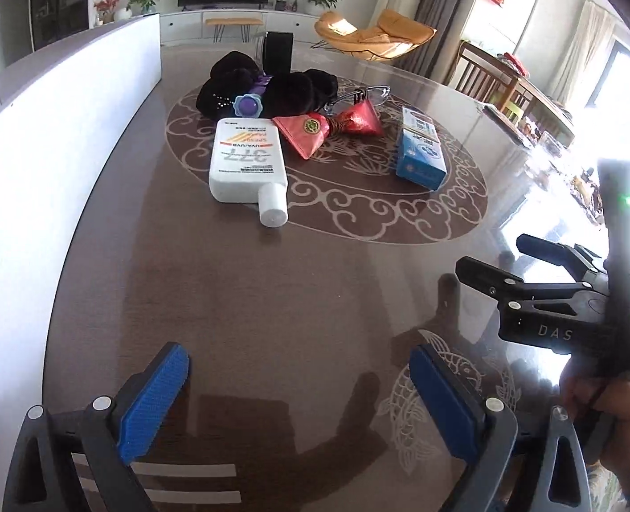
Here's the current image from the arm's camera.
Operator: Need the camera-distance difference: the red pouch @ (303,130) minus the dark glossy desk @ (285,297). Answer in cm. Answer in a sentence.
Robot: Depth difference is 6.3 cm.
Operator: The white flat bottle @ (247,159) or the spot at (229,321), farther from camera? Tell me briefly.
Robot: The white flat bottle @ (247,159), I'd say.
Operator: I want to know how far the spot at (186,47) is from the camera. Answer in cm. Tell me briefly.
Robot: Maybe 37.6 cm.
